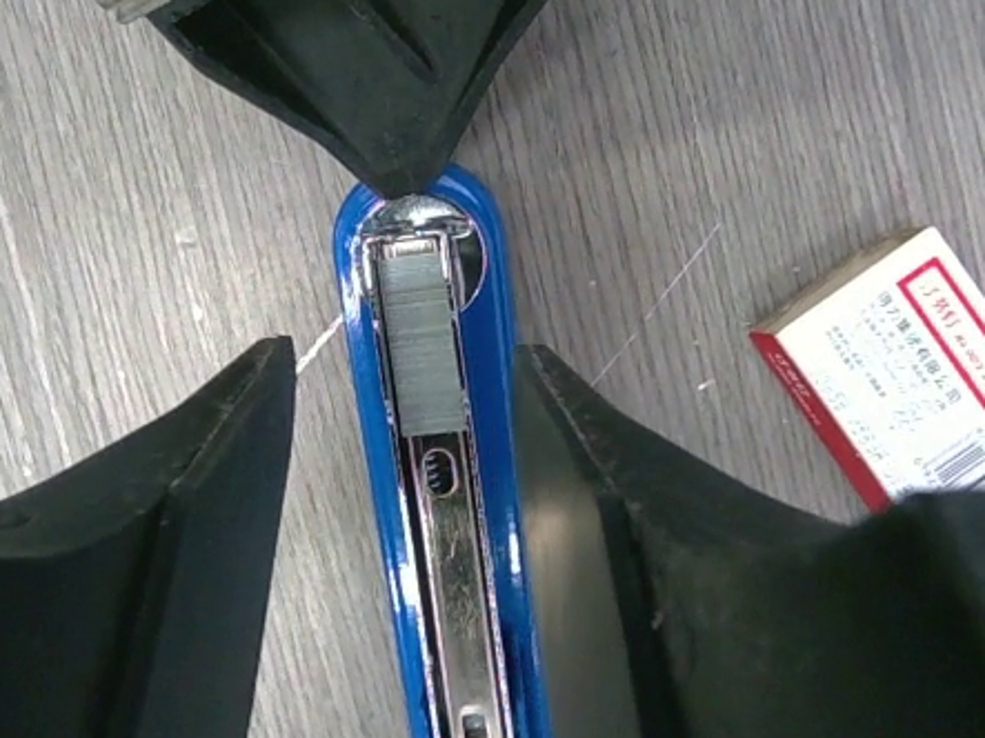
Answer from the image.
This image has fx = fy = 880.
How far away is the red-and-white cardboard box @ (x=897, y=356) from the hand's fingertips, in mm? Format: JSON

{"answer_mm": 99}

